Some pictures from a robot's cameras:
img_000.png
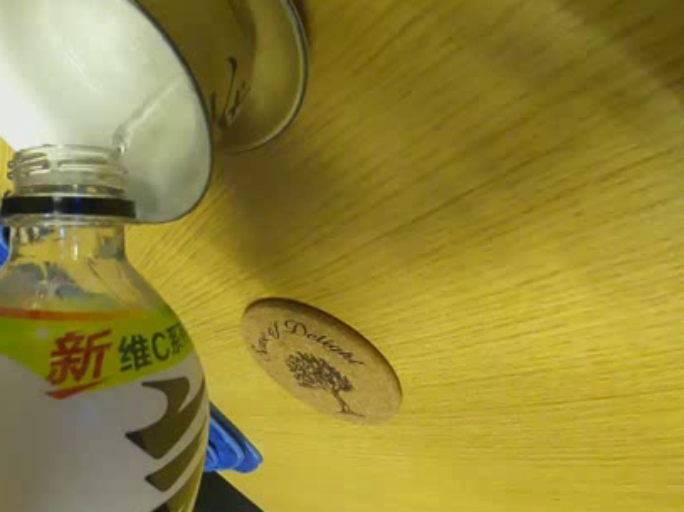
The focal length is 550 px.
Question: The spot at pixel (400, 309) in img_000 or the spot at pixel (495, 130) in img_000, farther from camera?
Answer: The spot at pixel (400, 309) in img_000.

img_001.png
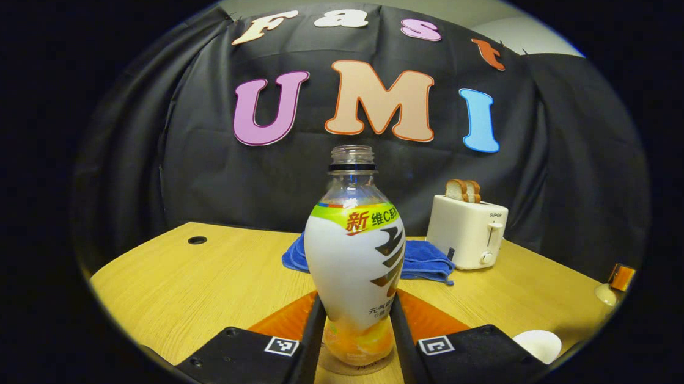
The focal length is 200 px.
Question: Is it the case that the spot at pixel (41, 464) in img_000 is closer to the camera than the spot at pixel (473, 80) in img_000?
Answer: Yes.

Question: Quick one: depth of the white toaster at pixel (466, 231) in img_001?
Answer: ~0.314 m.

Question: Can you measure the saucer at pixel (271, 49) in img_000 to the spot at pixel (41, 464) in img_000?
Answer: ~0.115 m.

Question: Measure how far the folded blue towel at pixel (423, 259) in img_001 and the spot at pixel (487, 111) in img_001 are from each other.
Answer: ~0.706 m.

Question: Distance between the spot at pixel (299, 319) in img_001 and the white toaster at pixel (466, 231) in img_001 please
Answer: ~0.348 m.

